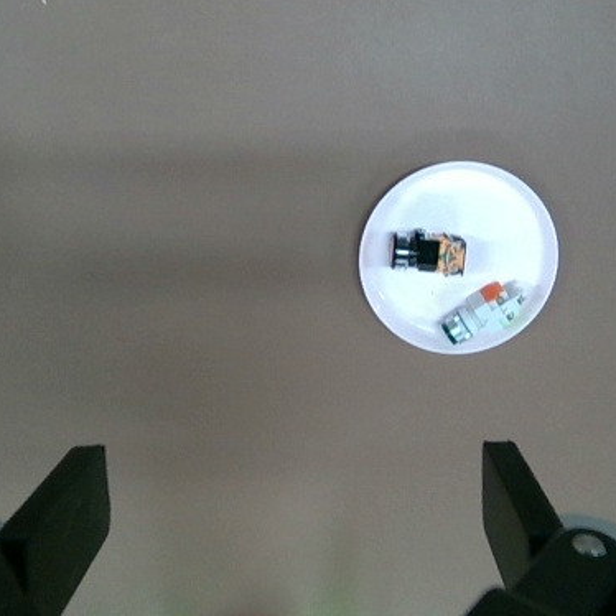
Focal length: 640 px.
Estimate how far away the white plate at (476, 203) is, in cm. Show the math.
Physical size ≈ 18.5 cm
Edges: (359, 257), (557, 257)
Size in the image = 557 - 359 = 198 px
Depth = focal length * physical size / size in the image = 640 * 18.5 / 198 = 59.8 cm
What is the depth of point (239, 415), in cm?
64.8
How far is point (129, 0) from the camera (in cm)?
56.8
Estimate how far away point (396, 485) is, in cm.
66.1
